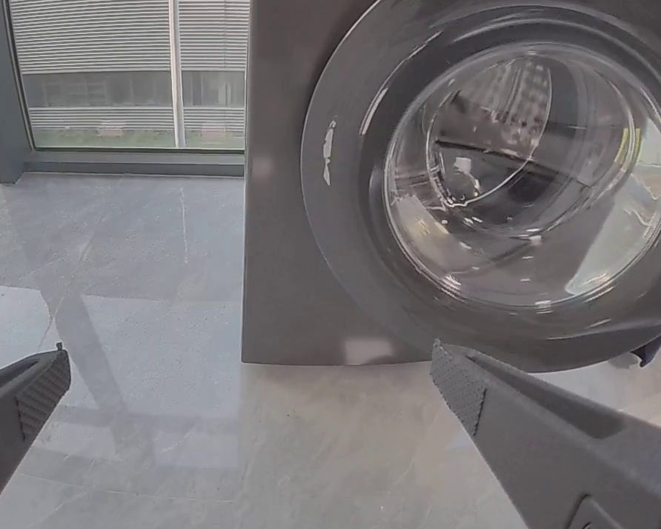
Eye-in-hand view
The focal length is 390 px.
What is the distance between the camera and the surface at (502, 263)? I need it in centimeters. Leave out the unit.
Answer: 55.8
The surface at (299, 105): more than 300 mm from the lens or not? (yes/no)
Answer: Yes
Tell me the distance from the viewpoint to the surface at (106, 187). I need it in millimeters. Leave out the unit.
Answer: 1031
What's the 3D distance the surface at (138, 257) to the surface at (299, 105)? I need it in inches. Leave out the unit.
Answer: 25.8
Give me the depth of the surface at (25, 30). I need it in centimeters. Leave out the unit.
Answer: 76.0
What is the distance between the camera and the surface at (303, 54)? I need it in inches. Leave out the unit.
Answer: 13.5
